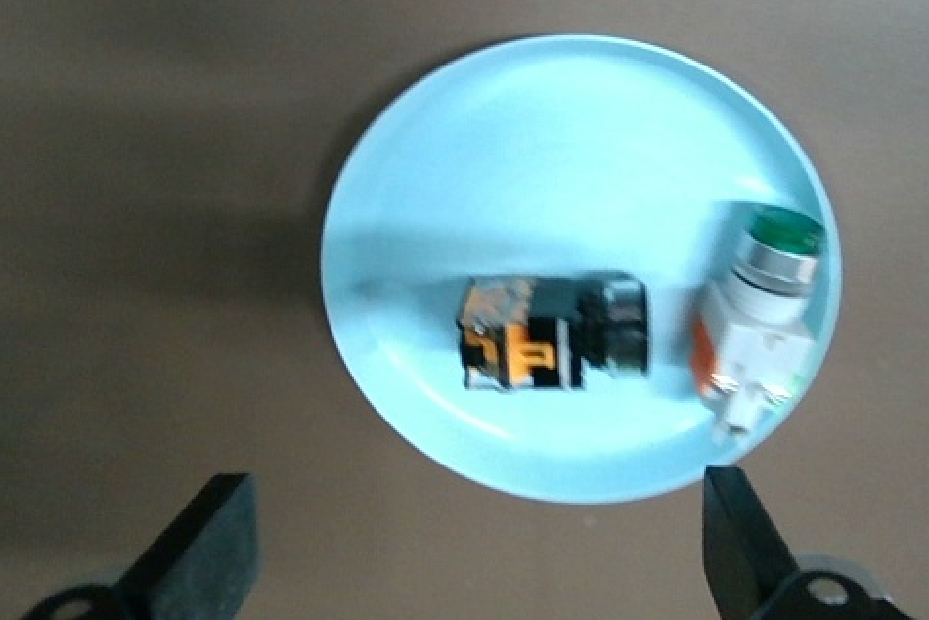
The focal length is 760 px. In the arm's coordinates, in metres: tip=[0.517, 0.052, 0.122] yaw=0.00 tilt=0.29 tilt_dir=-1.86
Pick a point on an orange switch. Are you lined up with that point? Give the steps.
Orange switch: at (536, 331)
Where the gripper would land: (532, 247)
Error right in the picture ≈ 0.004 m
Error up in the picture ≈ -0.016 m
Picture right, in the arm's axes = (cos(yaw), sin(yaw)) = (cos(0.00), sin(0.00)) = (1.000, 0.000)
Picture up, in the arm's axes = (-sin(yaw), cos(yaw)) = (0.000, 1.000)
Move = error right × picture right + error up × picture up = 0.004 × (1.000, 0.000) + (-0.016) × (0.000, 1.000) = (0.004, -0.016) m
New position = tip + move = (0.517, 0.052) + (0.004, -0.016) = (0.521, 0.036) m
Length of the move = √(0.004² + (-0.016)²) = 0.016 m
Lined up (within 0.02 m)? 0.016 < 0.02, so yes
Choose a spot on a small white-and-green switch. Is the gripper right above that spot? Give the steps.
Small white-and-green switch: at (761, 311)
Where the gripper would land: (532, 247)
Error right in the picture ≈ 0.079 m
Error up in the picture ≈ -0.010 m
Picture right, in the arm's axes = (cos(yaw), sin(yaw)) = (cos(0.00), sin(0.00)) = (1.000, 0.000)
Picture up, in the arm's axes = (-sin(yaw), cos(yaw)) = (0.000, 1.000)
Move = error right × picture right + error up × picture up = 0.079 × (1.000, 0.000) + (-0.010) × (0.000, 1.000) = (0.079, -0.010) m
New position = tip + move = (0.517, 0.052) + (0.079, -0.010) = (0.596, 0.042) m
Length of the move = √(0.079² + (-0.010)²) = 0.080 m
Lined up (within 0.02 m)? 0.080 ≥ 0.02, so no
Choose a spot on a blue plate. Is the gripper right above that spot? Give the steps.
Blue plate: at (546, 155)
Where the gripper would land: (532, 247)
Error right in the picture ≈ 0.006 m
Error up in the picture ≈ 0.035 m
Picture right, in the arm's axes = (cos(yaw), sin(yaw)) = (cos(0.00), sin(0.00)) = (1.000, 0.000)
Picture up, in the arm's axes = (-sin(yaw), cos(yaw)) = (0.000, 1.000)
Move = error right × picture right + error up × picture up = 0.006 × (1.000, 0.000) + 0.035 × (0.000, 1.000) = (0.006, 0.035) m
New position = tip + move = (0.517, 0.052) + (0.006, 0.035) = (0.523, 0.087) m
Length of the move = √(0.006² + 0.035²) = 0.036 m
Lined up (within 0.02 m)? 0.036 ≥ 0.02, so no
